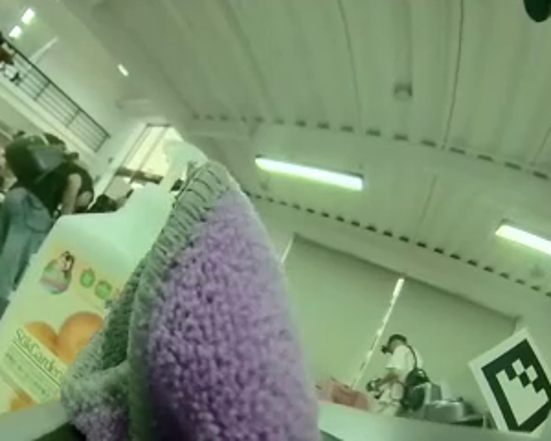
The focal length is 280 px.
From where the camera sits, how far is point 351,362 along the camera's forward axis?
12.875 feet

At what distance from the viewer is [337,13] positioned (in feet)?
5.813

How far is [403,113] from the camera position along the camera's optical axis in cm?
233.2

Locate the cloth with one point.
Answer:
(208, 397)

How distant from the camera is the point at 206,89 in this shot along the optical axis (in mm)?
3019

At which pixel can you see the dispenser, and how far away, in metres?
[52,311], 0.130 metres

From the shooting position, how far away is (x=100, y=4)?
6.703ft

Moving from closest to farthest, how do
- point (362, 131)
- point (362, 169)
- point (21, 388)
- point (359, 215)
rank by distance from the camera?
point (21, 388), point (362, 131), point (362, 169), point (359, 215)

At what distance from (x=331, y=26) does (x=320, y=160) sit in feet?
5.634

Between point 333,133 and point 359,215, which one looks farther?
point 359,215

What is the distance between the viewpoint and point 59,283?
137mm

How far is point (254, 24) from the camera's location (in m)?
2.073

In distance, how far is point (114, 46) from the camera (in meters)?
2.387

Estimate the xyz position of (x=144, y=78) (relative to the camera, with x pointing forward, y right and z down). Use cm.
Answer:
(284.7, -141.8, -172.8)

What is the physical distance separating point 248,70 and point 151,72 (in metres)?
1.277

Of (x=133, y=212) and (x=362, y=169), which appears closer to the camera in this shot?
(x=133, y=212)

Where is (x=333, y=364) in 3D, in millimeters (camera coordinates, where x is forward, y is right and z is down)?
(3980, 949, 2078)

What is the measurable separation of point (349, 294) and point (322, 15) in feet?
12.250

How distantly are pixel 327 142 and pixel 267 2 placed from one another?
151.4cm
